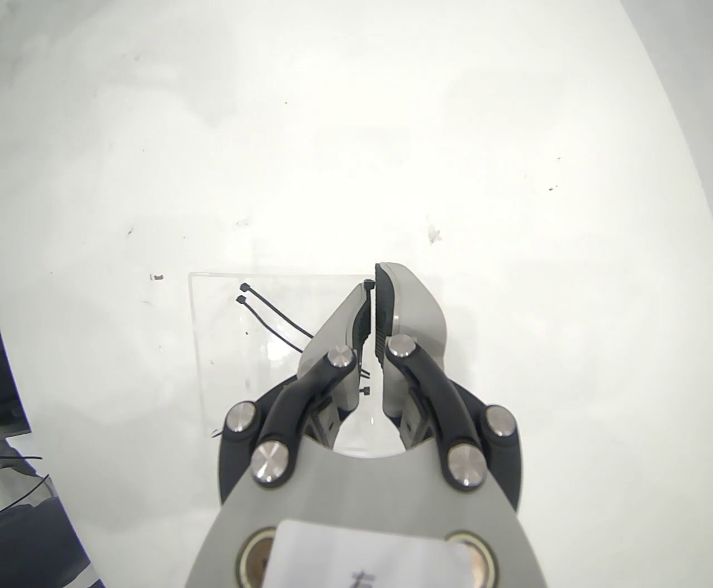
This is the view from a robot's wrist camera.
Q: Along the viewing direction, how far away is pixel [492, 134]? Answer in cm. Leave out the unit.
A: 16.8
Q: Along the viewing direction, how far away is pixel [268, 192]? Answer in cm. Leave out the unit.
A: 18.2
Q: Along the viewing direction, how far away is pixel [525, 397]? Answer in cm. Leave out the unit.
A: 16.9
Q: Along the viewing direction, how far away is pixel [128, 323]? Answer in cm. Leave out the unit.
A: 19.5
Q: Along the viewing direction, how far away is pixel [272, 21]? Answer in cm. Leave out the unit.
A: 18.0
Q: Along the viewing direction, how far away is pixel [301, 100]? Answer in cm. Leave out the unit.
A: 17.9
